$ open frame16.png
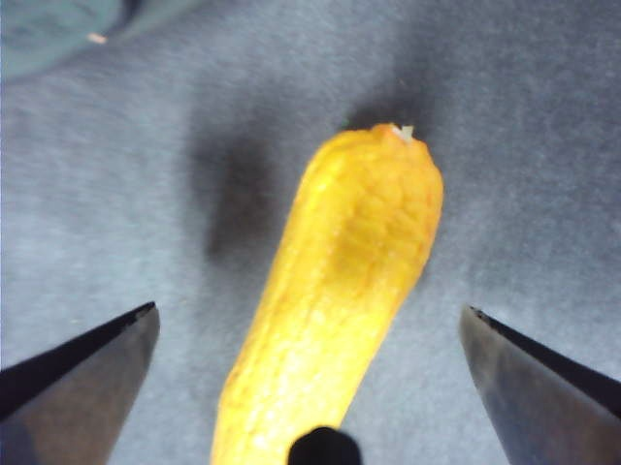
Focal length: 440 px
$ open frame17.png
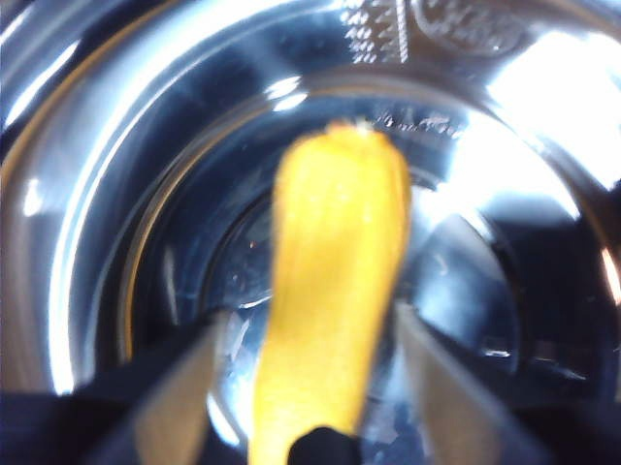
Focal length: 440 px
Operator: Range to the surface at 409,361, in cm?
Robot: around 9.5 centimeters
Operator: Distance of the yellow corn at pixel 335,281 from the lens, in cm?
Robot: around 12.4 centimeters
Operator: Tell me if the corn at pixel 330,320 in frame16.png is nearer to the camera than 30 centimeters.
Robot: yes
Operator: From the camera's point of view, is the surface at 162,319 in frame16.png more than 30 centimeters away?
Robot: no
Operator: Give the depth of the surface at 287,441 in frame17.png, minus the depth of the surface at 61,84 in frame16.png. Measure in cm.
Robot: -2.1 centimeters
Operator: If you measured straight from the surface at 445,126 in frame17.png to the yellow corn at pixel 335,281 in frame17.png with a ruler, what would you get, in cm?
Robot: around 6.5 centimeters
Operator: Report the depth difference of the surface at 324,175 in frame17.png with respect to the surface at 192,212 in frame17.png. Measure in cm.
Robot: around -4.4 centimeters
